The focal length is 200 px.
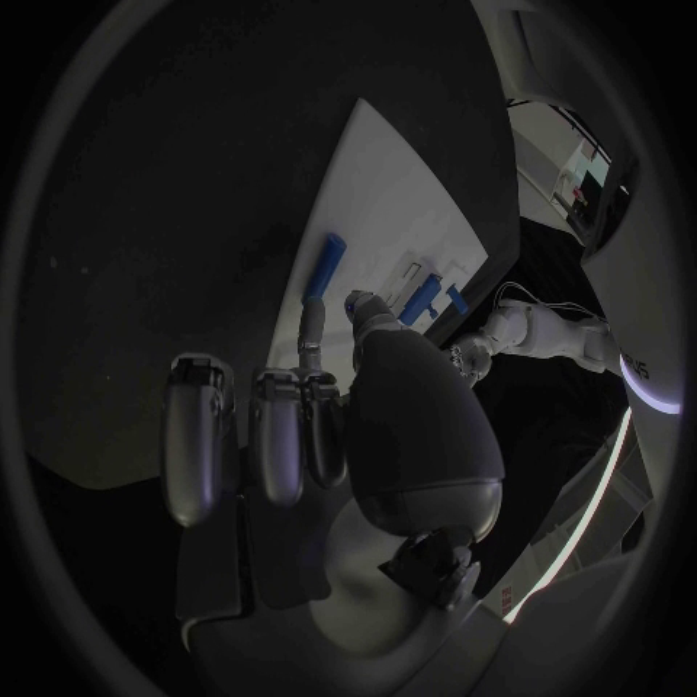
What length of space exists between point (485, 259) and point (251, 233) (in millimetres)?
426

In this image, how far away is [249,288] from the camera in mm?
131

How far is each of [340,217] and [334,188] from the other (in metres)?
0.019

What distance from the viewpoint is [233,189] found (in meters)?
0.080

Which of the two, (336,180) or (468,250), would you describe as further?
(468,250)

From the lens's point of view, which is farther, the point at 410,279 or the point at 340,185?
the point at 410,279

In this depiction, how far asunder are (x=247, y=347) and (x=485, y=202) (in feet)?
1.048

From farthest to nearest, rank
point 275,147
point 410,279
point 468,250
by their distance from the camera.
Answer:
1. point 468,250
2. point 410,279
3. point 275,147

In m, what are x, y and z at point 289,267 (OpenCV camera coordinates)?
(-0.040, -0.048, 0.137)

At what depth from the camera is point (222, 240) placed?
97 mm

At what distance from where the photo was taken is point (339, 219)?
12.4cm

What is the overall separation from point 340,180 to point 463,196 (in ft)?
0.511

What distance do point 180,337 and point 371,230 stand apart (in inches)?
6.56

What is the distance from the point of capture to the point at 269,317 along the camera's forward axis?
161mm

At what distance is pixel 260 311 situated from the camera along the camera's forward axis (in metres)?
0.152

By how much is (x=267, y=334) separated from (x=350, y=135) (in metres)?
0.145

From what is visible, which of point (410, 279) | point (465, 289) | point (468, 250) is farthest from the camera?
point (465, 289)

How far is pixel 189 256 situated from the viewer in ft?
0.297

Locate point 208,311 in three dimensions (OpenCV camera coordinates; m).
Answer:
(-0.100, -0.022, 0.124)

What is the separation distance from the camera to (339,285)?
0.173 m

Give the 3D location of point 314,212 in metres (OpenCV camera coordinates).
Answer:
(-0.018, -0.069, 0.112)

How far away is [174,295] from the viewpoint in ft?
0.328
